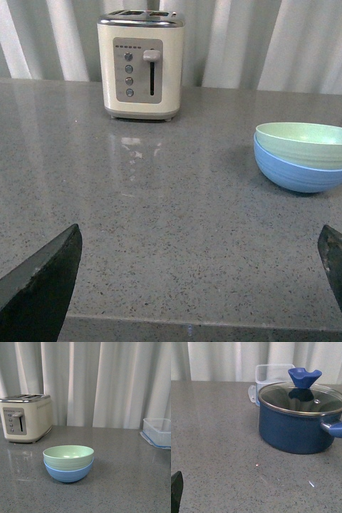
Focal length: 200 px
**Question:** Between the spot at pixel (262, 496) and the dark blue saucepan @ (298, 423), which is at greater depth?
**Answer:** the dark blue saucepan @ (298, 423)

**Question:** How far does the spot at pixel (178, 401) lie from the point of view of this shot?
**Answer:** 23 in

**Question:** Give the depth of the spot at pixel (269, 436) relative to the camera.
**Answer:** 15 in

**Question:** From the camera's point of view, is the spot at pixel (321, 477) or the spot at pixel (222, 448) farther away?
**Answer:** the spot at pixel (222, 448)

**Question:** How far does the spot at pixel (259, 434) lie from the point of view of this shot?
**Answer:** 17 in

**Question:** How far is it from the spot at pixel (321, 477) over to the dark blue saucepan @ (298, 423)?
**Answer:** 4 in

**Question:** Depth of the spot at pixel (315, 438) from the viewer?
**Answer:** 14 in

